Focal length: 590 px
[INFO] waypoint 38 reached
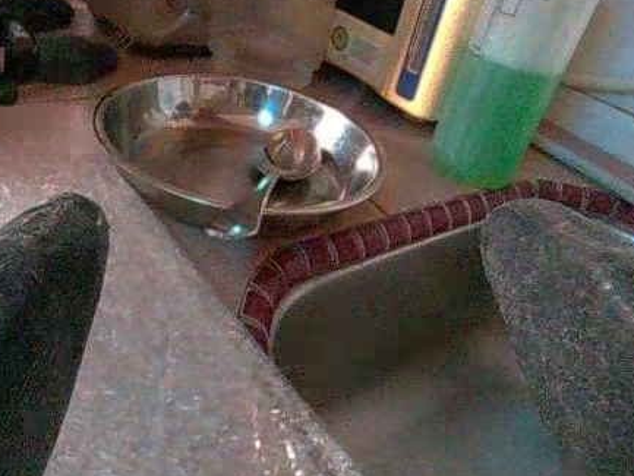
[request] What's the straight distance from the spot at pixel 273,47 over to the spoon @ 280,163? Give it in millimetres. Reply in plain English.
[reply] Straight-line distance, the spot at pixel 273,47 to the spoon @ 280,163: 160 mm.
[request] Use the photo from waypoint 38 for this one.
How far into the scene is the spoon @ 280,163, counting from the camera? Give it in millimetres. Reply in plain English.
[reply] The range from the camera to the spoon @ 280,163 is 338 mm.
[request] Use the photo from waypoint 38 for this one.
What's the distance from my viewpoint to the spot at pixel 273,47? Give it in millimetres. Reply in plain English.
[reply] The range from the camera to the spot at pixel 273,47 is 455 mm.
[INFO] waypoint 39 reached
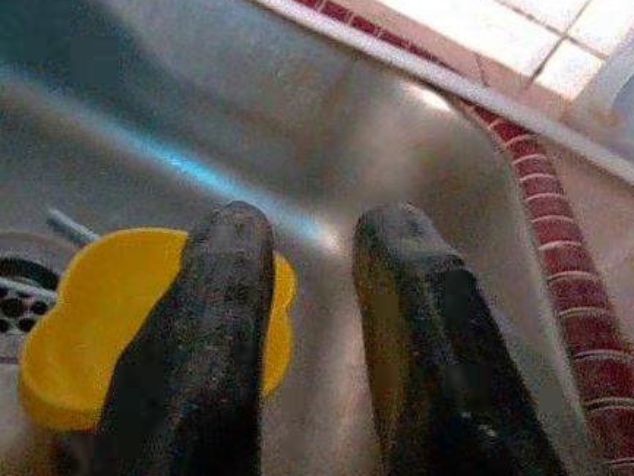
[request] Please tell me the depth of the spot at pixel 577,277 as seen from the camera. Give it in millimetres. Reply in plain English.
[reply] The depth at the spot at pixel 577,277 is 236 mm.
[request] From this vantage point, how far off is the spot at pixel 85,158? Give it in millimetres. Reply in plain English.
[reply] The z-distance from the camera to the spot at pixel 85,158 is 362 mm.
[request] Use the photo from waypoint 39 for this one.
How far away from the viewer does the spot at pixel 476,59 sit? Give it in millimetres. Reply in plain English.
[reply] The spot at pixel 476,59 appears at a camera distance of 405 mm.
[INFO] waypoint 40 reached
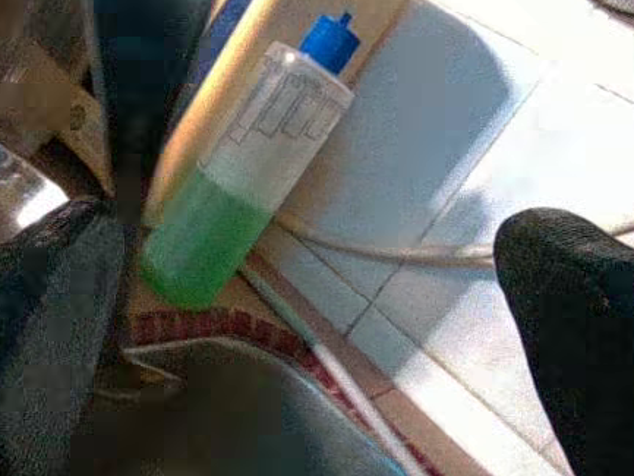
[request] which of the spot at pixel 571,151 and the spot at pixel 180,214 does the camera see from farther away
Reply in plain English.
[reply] Comparing the spot at pixel 571,151 with the spot at pixel 180,214, the object at greater depth is the spot at pixel 571,151.
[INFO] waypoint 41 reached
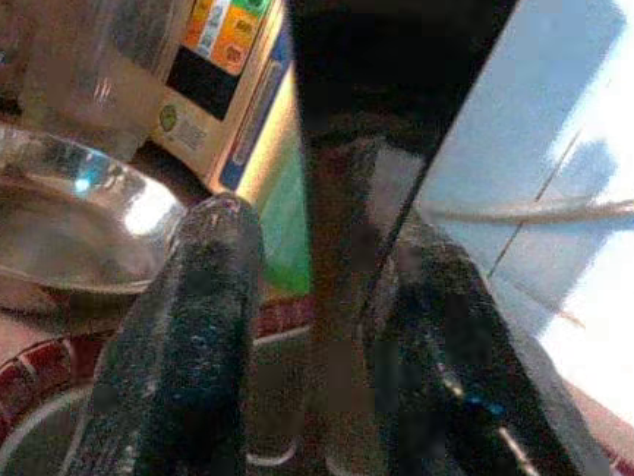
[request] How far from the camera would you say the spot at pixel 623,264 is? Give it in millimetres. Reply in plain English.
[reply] The depth of the spot at pixel 623,264 is 428 mm.
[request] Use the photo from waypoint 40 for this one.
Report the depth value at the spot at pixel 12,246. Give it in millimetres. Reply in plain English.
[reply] The z-distance from the camera to the spot at pixel 12,246 is 73 mm.
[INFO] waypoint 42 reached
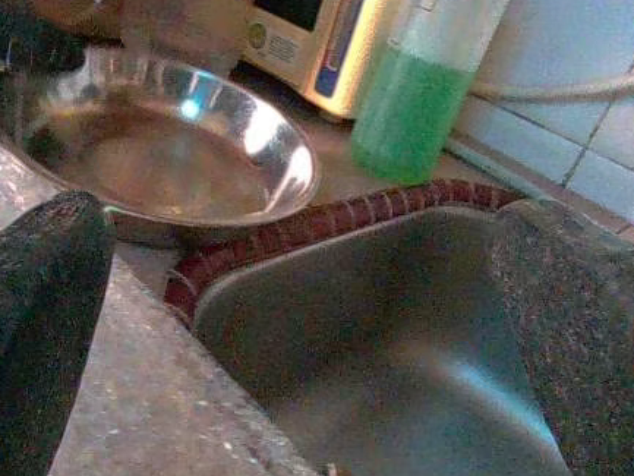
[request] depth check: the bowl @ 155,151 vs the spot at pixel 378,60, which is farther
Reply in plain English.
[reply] Of the pair the bowl @ 155,151 and the spot at pixel 378,60, the one farther out is the spot at pixel 378,60.
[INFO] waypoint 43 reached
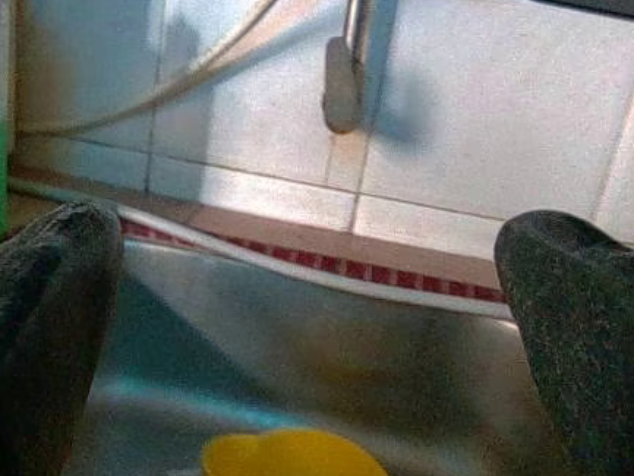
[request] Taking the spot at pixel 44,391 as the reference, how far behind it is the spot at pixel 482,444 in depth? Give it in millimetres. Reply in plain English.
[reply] Compared with the spot at pixel 44,391, the spot at pixel 482,444 is farther from the lens by 380 mm.
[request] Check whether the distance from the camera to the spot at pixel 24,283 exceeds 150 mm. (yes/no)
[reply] no
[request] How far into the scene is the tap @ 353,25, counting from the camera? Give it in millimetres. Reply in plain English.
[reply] From the viewpoint of this photo, the tap @ 353,25 is 435 mm away.
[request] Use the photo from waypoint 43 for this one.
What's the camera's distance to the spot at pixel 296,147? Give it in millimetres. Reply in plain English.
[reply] The photo places the spot at pixel 296,147 at a depth of 501 mm.
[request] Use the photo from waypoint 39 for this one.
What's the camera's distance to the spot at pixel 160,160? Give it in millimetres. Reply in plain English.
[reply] The distance from the camera to the spot at pixel 160,160 comes out to 380 mm.
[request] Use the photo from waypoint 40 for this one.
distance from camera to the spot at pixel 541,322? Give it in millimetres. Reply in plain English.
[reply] The depth at the spot at pixel 541,322 is 95 mm.
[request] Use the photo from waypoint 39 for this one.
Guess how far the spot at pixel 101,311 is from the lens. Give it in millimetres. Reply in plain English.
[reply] The depth of the spot at pixel 101,311 is 248 mm.
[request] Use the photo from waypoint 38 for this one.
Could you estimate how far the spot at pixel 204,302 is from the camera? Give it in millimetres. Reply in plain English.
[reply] From the lens, the spot at pixel 204,302 is about 225 mm away.
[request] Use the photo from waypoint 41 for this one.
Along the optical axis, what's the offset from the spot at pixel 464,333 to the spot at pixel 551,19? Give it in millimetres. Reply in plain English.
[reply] Depth-wise, the spot at pixel 551,19 exceeds the spot at pixel 464,333 by 385 mm.
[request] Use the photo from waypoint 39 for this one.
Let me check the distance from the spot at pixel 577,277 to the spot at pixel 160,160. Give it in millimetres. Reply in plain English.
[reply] Taking depth into account, the spot at pixel 577,277 and the spot at pixel 160,160 are 258 mm apart.
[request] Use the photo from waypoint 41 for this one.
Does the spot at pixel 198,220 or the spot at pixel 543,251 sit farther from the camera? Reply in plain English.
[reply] In terms of distance to the camera, between the spot at pixel 198,220 and the spot at pixel 543,251 the larger belongs to the spot at pixel 543,251.
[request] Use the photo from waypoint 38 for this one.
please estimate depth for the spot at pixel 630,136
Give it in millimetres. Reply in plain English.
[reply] The range from the camera to the spot at pixel 630,136 is 491 mm.
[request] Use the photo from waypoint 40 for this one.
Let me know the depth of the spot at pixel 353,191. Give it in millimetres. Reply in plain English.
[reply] The distance from the camera to the spot at pixel 353,191 is 510 mm.
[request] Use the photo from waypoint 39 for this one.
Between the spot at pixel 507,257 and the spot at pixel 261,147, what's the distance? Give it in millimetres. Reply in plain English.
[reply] The distance separating the spot at pixel 507,257 and the spot at pixel 261,147 is roughly 175 mm.
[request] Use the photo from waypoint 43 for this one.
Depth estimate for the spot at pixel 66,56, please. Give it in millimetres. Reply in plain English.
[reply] The spot at pixel 66,56 appears at a camera distance of 488 mm.
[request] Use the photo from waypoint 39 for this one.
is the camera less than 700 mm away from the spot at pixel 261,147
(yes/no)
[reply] yes
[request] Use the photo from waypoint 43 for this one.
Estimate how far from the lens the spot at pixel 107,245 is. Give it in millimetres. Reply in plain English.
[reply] Along the camera's viewing axis, the spot at pixel 107,245 is 86 mm out.
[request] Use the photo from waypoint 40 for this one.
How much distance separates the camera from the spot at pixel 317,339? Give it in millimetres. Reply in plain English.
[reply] From the lens, the spot at pixel 317,339 is about 432 mm away.
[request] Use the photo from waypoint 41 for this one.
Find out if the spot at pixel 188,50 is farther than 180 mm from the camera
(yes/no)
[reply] yes
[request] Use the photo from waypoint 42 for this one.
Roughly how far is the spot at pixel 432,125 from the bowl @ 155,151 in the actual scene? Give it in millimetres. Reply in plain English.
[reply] The straight-line distance between the spot at pixel 432,125 and the bowl @ 155,151 is 176 mm.
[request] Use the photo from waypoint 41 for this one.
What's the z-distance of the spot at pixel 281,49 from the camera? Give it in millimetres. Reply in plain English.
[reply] The estimated depth of the spot at pixel 281,49 from the camera is 363 mm.
